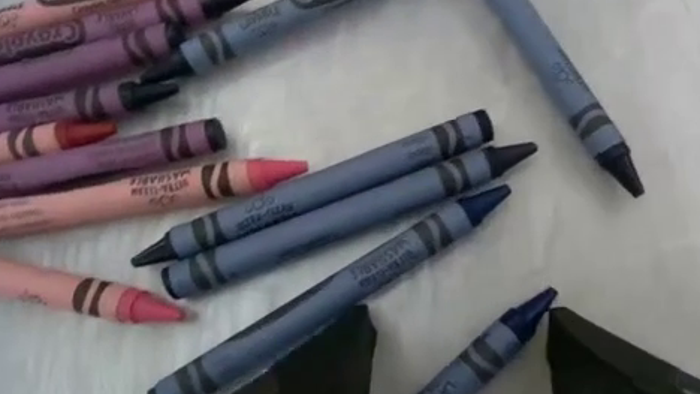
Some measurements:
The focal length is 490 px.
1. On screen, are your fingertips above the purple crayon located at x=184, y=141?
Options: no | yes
no
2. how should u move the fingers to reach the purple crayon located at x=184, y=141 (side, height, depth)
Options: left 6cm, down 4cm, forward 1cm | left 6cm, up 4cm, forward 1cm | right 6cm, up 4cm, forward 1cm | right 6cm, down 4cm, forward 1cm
left 6cm, up 4cm, forward 1cm
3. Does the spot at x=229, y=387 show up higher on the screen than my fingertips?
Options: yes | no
no
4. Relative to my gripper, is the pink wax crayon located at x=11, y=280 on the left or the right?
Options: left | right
left
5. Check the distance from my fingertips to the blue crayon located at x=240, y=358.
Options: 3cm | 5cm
5cm
